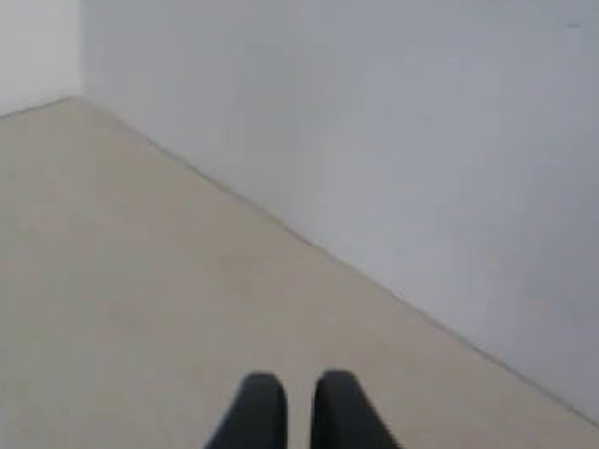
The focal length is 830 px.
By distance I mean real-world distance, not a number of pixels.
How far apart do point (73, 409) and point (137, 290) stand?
0.487ft

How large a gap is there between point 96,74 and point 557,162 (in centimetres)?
59.6

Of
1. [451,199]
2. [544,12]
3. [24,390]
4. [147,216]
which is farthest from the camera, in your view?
[147,216]

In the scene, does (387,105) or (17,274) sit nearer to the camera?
(387,105)

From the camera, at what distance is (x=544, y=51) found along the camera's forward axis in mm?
567

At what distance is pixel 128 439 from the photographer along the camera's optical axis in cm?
59.0

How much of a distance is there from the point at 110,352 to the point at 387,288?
25.4 centimetres

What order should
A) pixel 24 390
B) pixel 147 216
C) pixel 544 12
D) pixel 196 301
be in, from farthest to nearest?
1. pixel 147 216
2. pixel 196 301
3. pixel 24 390
4. pixel 544 12

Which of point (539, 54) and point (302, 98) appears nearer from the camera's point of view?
point (539, 54)

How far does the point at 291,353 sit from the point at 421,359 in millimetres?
108

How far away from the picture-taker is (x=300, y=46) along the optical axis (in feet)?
2.39

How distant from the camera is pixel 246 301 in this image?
28.93 inches

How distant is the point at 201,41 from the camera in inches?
32.49

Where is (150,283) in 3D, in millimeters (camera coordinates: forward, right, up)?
(746, -133, -53)

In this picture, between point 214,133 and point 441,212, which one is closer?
point 441,212

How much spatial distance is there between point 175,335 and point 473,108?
0.30m

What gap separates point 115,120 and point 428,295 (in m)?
0.48

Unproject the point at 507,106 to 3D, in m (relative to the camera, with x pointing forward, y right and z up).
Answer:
(0.603, 0.152, 0.086)

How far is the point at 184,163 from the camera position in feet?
3.05

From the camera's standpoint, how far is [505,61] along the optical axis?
591 mm

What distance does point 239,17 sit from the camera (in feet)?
2.54

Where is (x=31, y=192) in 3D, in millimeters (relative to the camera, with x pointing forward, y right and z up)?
(858, -276, 33)

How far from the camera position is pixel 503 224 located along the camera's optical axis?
25.25 inches
